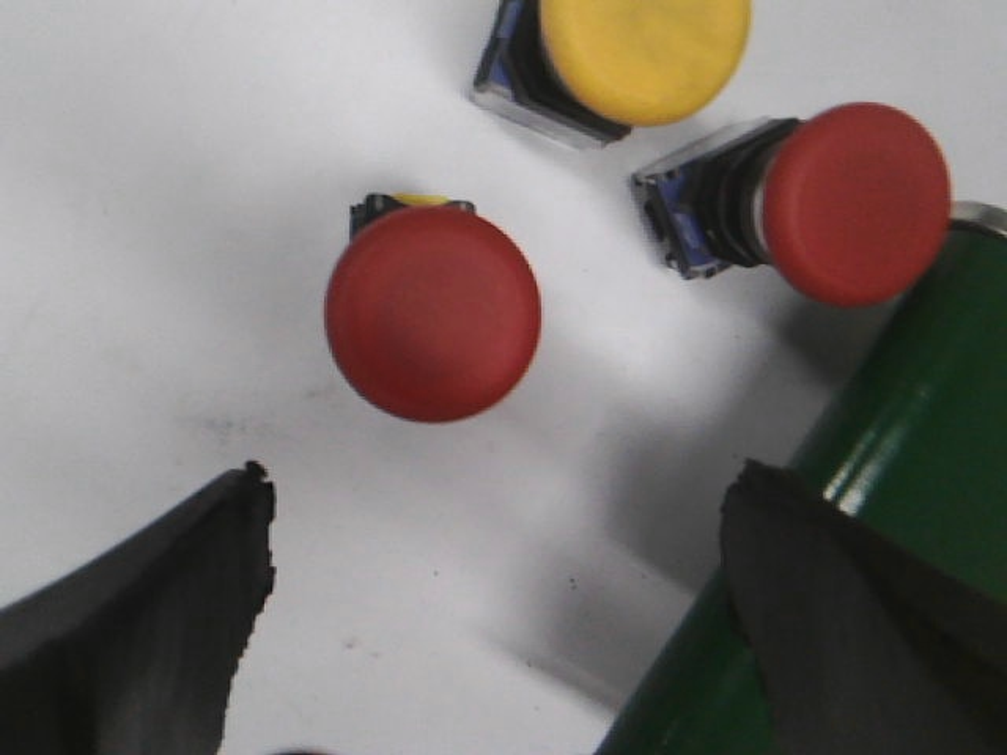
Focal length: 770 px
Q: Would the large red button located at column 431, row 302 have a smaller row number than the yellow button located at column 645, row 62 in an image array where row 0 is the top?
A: no
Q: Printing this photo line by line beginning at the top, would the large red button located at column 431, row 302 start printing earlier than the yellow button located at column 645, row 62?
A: no
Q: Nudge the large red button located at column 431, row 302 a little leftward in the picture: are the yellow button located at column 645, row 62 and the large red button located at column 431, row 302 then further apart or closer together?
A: further apart
